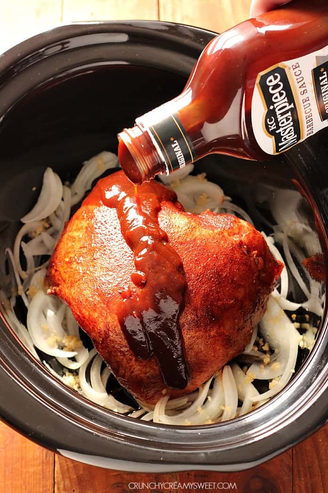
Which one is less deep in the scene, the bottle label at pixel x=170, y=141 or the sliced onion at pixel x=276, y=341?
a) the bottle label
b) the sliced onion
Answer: a
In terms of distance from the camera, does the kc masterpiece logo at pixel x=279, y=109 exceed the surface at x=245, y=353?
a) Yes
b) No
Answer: b
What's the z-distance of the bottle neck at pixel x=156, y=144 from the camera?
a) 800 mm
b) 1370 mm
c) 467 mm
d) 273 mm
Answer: c
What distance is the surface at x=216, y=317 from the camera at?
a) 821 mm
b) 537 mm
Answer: b
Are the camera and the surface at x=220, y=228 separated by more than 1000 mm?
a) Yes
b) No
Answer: b
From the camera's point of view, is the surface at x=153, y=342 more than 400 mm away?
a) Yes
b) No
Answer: a
